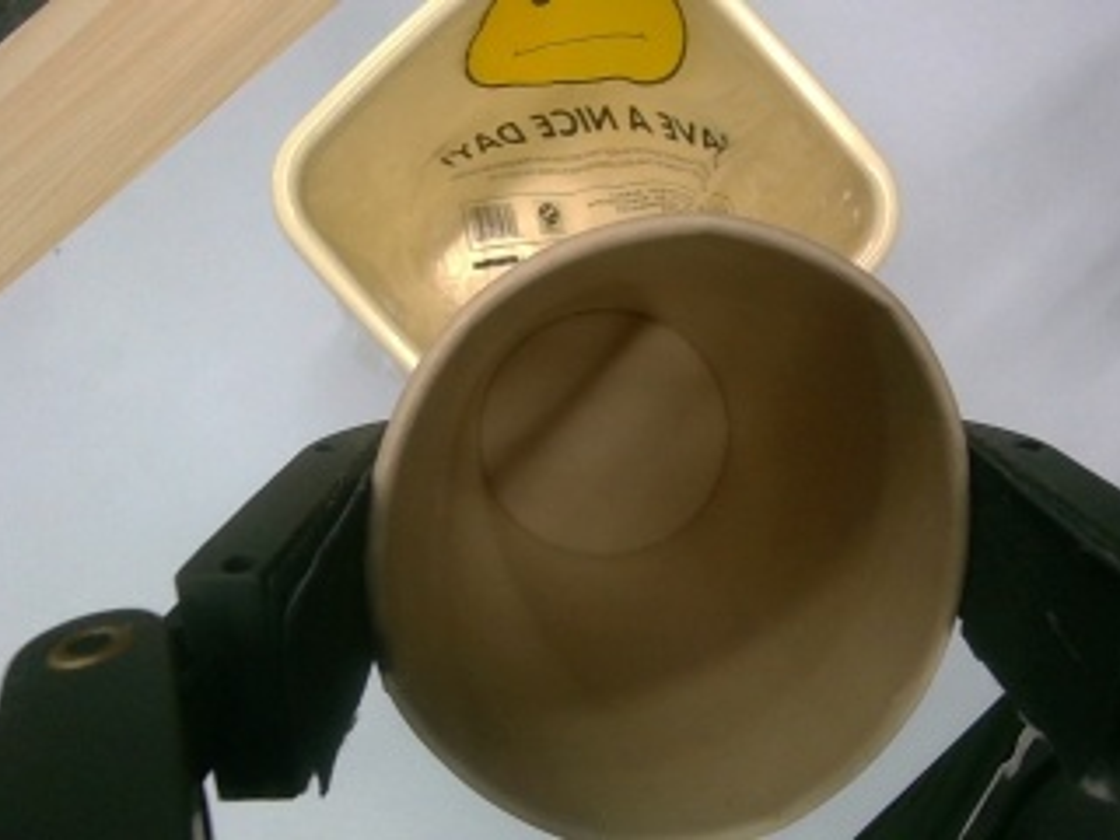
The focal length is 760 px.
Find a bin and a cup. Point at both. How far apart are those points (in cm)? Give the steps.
Bin: at (379, 194), depth ≈ 30.0 cm
Cup: at (666, 526), depth ≈ 15.8 cm
Gap in the image plane ≈ 15.0 cm
Depth gap = 30.0 − 15.8 = 14.2 cm
Total distance = √(gap in the image plane² + depth gap²) = √(15.0² + 14.2²) = 20.7 cm
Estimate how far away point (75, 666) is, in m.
0.059
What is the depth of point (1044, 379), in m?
0.403
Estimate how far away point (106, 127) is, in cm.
38.2
